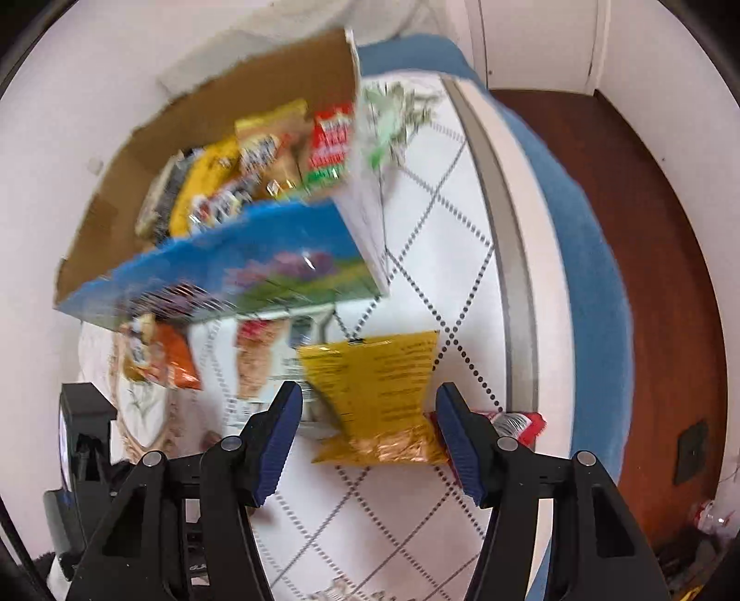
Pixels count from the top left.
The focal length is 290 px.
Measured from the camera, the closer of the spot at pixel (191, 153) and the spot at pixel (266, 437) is the spot at pixel (266, 437).
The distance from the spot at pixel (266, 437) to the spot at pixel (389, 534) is 14.8cm.
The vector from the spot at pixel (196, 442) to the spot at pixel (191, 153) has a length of 33.8cm.
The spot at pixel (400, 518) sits 15.8cm from the camera.
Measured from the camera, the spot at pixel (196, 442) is 21.1cm away.
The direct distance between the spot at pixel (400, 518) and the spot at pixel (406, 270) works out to 17.2cm.
